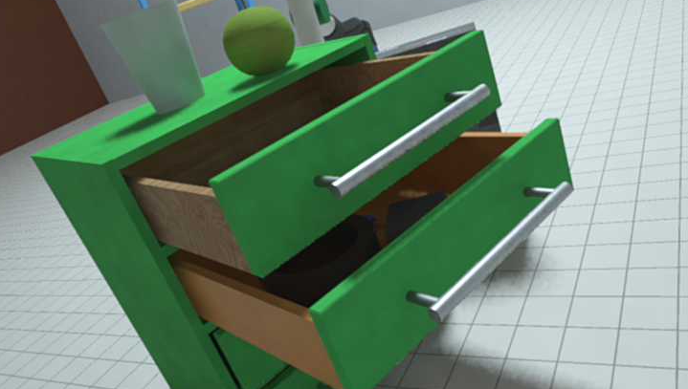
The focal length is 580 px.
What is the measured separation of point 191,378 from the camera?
63.4 cm

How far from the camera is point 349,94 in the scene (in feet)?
2.142

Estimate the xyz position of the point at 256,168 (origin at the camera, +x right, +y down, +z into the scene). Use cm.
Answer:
(-5.4, -1.6, 36.6)

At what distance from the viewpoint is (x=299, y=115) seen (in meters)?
0.682

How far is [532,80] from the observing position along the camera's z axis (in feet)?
4.711

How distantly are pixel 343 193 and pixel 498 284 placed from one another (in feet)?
1.398

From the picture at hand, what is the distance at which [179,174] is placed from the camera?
59.6cm

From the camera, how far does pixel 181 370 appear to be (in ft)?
2.140

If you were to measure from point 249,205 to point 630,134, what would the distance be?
2.726 feet

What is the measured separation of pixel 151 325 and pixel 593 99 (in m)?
0.962

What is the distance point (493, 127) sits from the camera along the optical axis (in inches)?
29.25

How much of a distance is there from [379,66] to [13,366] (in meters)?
0.829

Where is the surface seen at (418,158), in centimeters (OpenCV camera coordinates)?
(5.9, -2.9, 45.6)

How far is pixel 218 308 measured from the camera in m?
0.486

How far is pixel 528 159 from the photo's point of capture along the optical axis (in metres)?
0.459

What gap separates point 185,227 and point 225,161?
0.194 meters

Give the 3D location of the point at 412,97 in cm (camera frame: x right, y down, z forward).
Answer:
(5.3, -7.5, 44.7)
